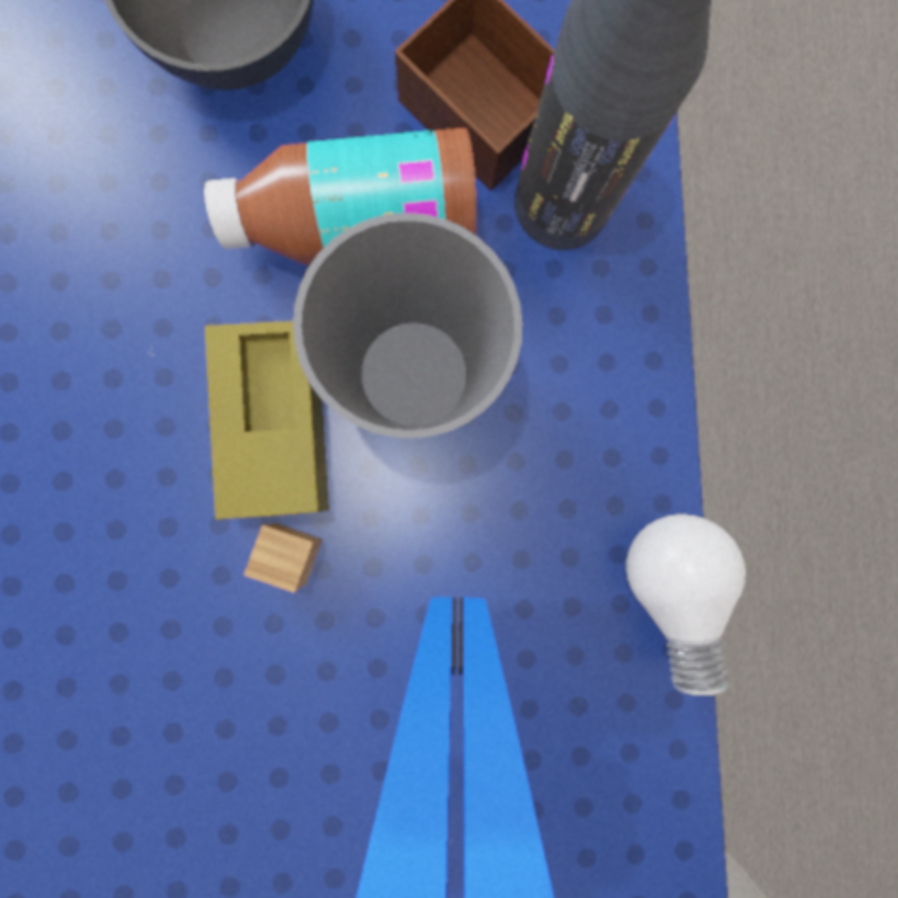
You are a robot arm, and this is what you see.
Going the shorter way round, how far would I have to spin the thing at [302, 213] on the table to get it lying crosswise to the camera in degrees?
8 degrees.
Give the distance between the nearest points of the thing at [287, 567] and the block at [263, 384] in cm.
0.4 cm.
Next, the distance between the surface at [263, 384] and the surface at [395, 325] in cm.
7.6 cm.
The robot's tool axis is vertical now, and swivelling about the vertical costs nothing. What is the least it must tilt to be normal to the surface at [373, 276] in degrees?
81 degrees.
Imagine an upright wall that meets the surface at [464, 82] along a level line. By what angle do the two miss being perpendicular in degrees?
0 degrees.
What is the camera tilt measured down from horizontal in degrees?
84 degrees.
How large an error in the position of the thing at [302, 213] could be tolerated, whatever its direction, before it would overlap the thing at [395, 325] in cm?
2.1 cm.
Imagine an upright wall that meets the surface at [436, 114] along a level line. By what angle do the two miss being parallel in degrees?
0 degrees.
